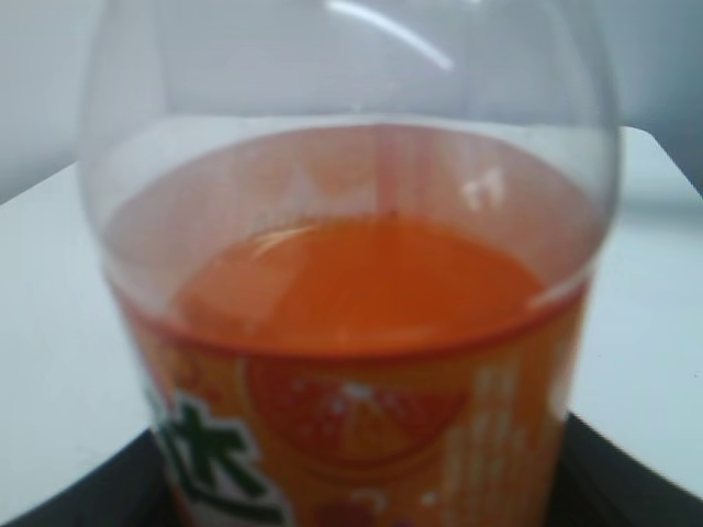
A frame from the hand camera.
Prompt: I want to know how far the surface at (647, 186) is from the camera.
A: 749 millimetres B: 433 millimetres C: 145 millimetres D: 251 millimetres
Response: B

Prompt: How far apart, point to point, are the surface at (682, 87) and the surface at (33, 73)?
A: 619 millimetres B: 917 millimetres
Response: A

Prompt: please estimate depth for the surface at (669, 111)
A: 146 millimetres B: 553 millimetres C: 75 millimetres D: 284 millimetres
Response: B

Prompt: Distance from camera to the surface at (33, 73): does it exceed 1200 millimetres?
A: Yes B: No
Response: B

